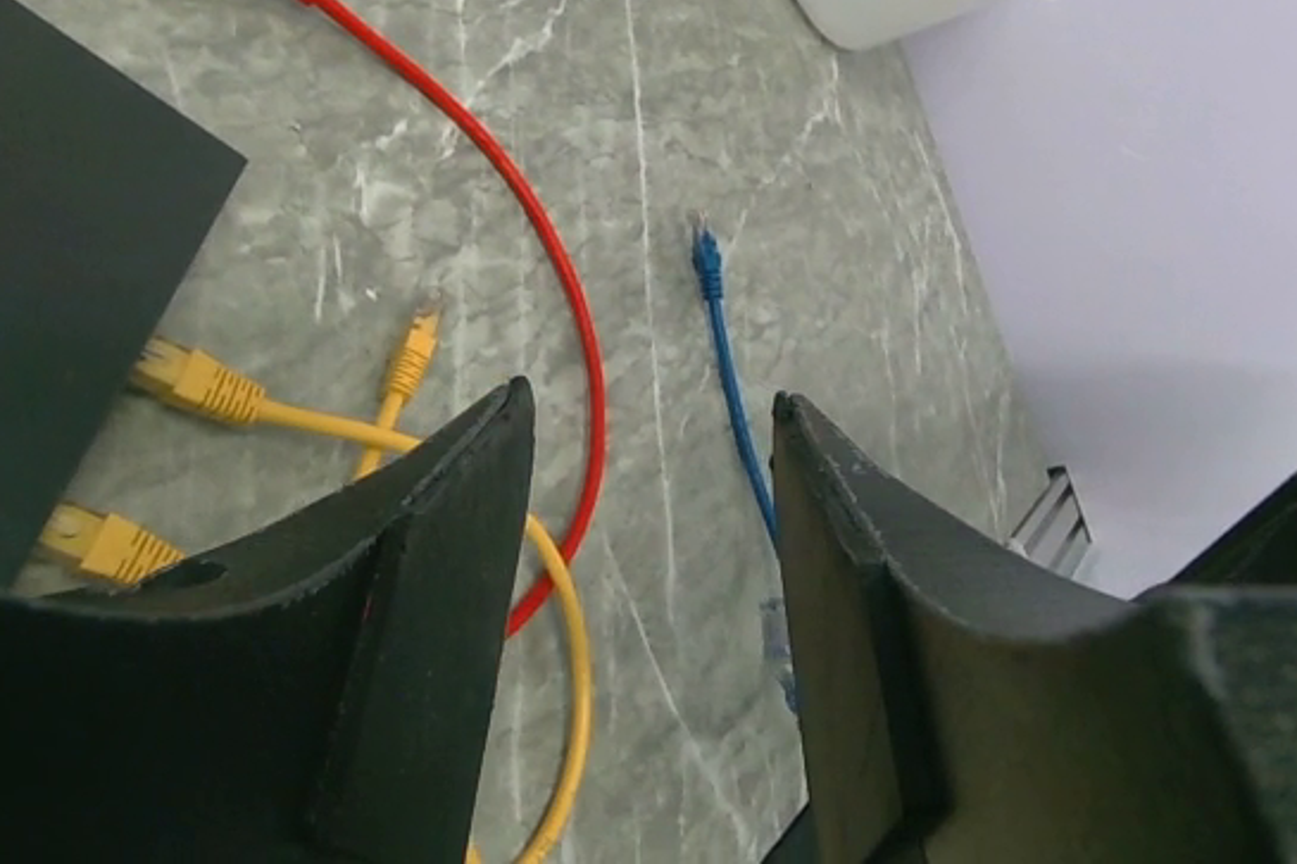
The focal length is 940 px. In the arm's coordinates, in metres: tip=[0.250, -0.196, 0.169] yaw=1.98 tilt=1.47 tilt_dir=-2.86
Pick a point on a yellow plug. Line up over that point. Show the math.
Yellow plug: pixel (110, 548)
Where the gripper would land: (191, 560)
Error right in the image ~ -0.025 m
Error up in the image ~ -0.005 m
Image right, in the arm's axes = (cos(yaw), sin(yaw)) = (cos(1.98), sin(1.98)) = (-0.398, 0.917)
Image up, in the arm's axes = (-sin(yaw), cos(yaw)) = (-0.917, -0.398)
Move = error right * image right + error up * image up = -0.025 * (-0.398, 0.917) + (-0.005) * (-0.917, -0.398) = (0.015, -0.021) m
Target = tip + move = (0.250, -0.196) + (0.015, -0.021) = (0.265, -0.217) m
Distance to move = sqrt(0.015**2 + (-0.021)**2) = 0.026 m
Lined up already (within 0.02 m)? 0.026 >= 0.02, so no
